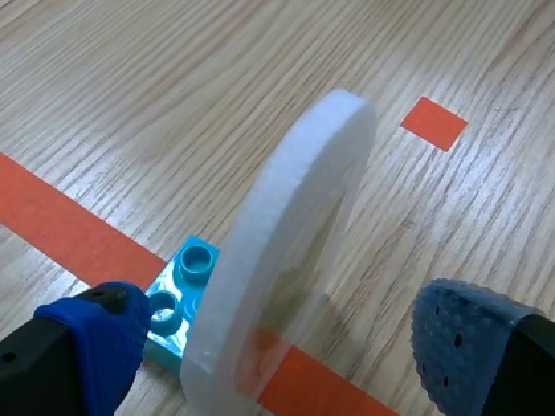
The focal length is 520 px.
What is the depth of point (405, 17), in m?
0.222
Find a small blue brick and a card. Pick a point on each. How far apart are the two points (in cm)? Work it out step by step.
Small blue brick: at (184, 302), depth ≈ 13.5 cm
Card: at (276, 274), depth ≈ 8.6 cm
Difference across the image ≈ 2.1 cm
Depth difference = 13.5 - 8.6 = 4.9 cm
Straight-line distance = √(difference across the image² + depth difference²) = √(2.1² + 4.9²) = 5.3 cm
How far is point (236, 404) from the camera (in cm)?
11.3
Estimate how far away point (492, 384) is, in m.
0.102
